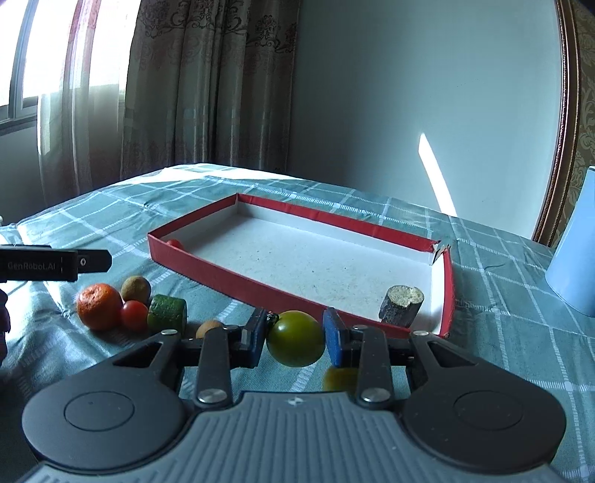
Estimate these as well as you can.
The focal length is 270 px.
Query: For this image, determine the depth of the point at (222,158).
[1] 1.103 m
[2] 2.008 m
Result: [1]
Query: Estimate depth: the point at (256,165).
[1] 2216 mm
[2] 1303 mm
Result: [2]
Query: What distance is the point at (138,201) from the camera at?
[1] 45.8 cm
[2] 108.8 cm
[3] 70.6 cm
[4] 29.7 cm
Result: [1]
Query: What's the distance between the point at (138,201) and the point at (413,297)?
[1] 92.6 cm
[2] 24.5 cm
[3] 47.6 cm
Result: [3]
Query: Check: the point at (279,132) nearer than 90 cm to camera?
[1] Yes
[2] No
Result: [2]
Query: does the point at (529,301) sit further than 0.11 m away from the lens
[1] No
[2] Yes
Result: [2]
